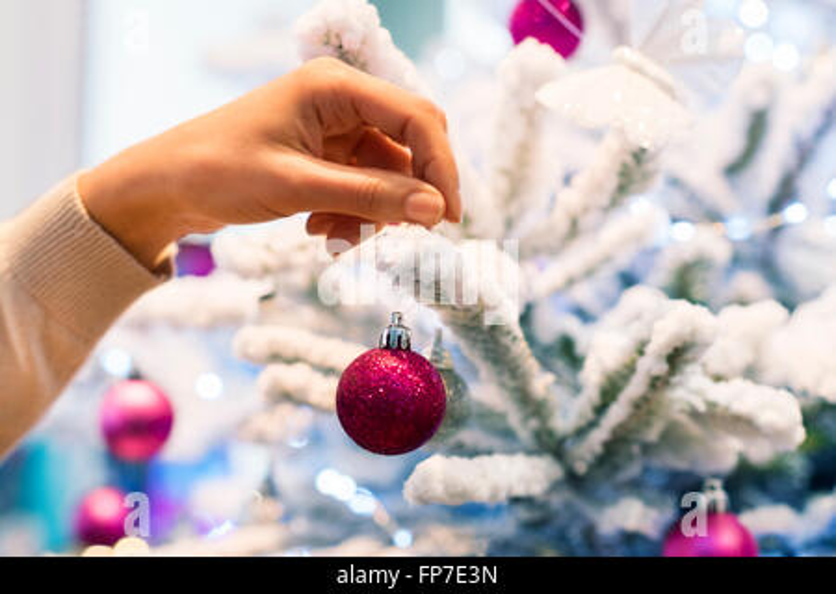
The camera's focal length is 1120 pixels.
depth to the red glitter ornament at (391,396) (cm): 55.6
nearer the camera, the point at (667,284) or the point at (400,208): point at (400,208)
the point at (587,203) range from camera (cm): 69.7
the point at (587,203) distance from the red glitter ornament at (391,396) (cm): 21.3
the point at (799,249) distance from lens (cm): 79.2
